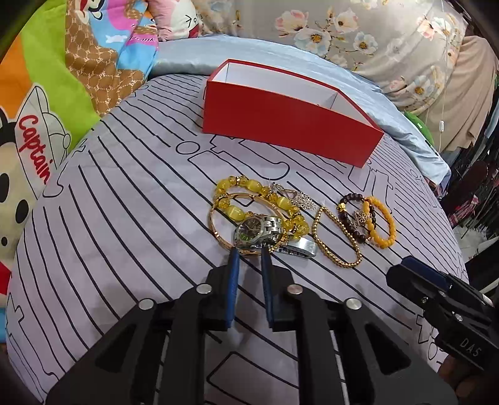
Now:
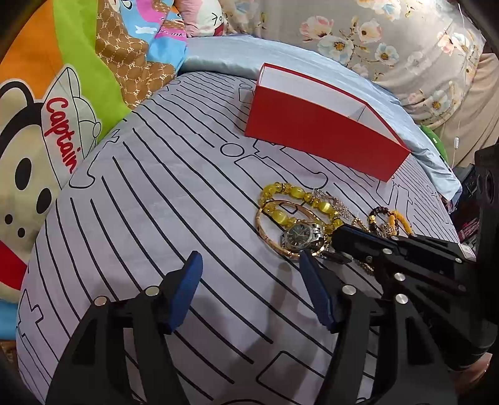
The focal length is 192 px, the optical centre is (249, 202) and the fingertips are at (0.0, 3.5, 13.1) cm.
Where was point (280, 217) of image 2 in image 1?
[234, 212]
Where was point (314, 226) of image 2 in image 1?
[267, 219]
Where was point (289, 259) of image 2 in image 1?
[240, 255]
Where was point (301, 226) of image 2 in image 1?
[254, 219]
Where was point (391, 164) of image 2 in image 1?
[366, 148]
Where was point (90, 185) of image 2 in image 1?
[59, 194]
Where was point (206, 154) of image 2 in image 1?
[162, 155]
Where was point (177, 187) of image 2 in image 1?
[131, 189]
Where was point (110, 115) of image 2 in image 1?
[78, 126]
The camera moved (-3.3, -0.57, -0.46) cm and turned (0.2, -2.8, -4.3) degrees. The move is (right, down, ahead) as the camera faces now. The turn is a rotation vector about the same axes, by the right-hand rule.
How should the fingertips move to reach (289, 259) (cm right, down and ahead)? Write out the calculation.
Same point in image 1: (240, 255)
Lens distortion: small
Without the rotation = (240, 255) rotated by (-0.2, 2.8, 4.3) degrees = (245, 255)
Disparity in x = 245 - 289 = -44 px
Pixels from centre = 245 - 249 = -4 px
Depth = (focal length · move right - pixels from centre · move ahead) / disparity = (192 · (-3.3) - (-4) · (-0.46)) / (-44) = (-633.6 - 1.84) / (-44) = -635.44 / (-44) = 14.4 cm
Right of the camera ≈ 3.1 cm
Down from the camera ≈ 4.5 cm
From the fingertips = (right, down, depth) - fingertips = (3.1, 4.5, 14.4) - (0.0, 3.5, 13.1) = (3.1, 1.0, 1.3) cm
Between the fingers? maybe
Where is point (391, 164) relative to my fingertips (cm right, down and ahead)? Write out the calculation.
Same point in image 1: (366, 148)
Lens distortion: too large to triangulate
Estimated depth ≈ 21.3 cm
Right of the camera ≈ 20.1 cm
Down from the camera ≈ -5.4 cm
From the fingertips = (right, down, depth) - fingertips = (20.1, -5.4, 21.3) - (0.0, 3.5, 13.1) = (20.1, -8.9, 8.2) cm
Between the fingers? no
